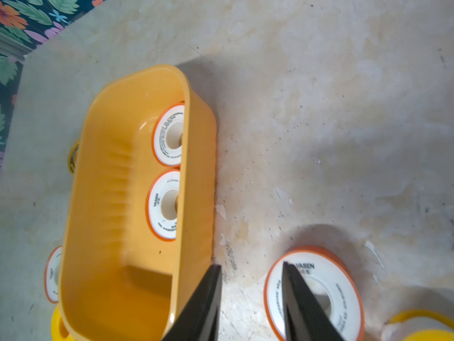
Q: To set a cup down right next to the orange-rimmed sealing tape spool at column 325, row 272, which side of the image should it go on, left or right?
A: Right
Q: To set a cup down right next to the orange-rimmed sealing tape spool, which side of the image should it go on, right or left?
A: Right
